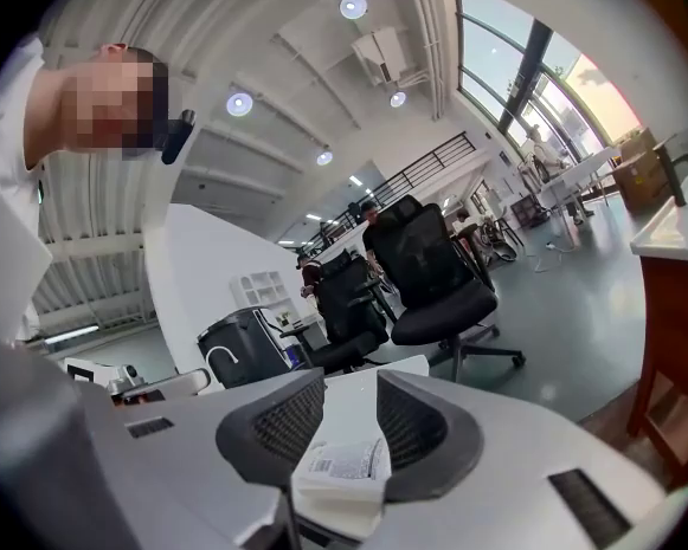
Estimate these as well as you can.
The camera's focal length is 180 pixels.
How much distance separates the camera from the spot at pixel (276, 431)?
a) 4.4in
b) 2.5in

b

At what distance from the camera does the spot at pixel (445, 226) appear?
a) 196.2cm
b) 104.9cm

b

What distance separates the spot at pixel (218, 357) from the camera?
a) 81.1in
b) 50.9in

b

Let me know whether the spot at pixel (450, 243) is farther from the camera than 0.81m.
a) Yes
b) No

a

